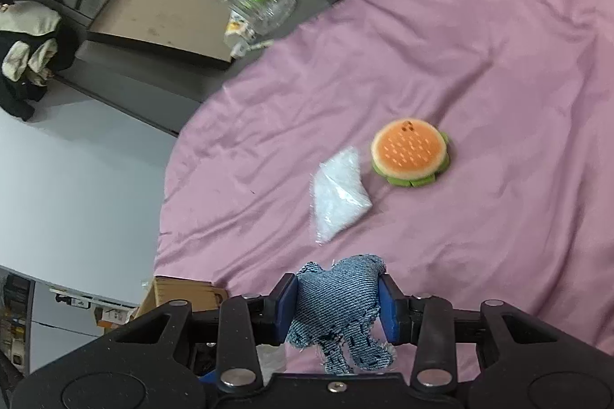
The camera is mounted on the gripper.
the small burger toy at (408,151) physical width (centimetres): 5.8
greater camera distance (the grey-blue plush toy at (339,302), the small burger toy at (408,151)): small burger toy
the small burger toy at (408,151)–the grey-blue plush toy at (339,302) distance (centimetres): 14.8
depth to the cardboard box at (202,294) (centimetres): 34.8
